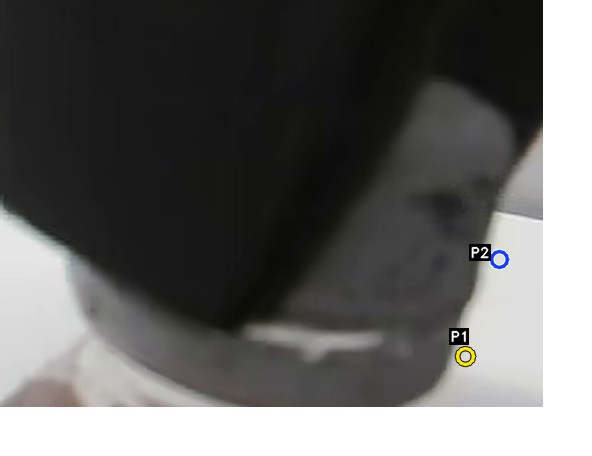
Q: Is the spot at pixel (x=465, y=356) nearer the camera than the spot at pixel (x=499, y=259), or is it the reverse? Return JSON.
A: {"estimate": "spot at pixel (x=465, y=356)"}
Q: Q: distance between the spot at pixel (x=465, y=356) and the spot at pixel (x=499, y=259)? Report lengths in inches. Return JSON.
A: {"estimate_in": 4.7}
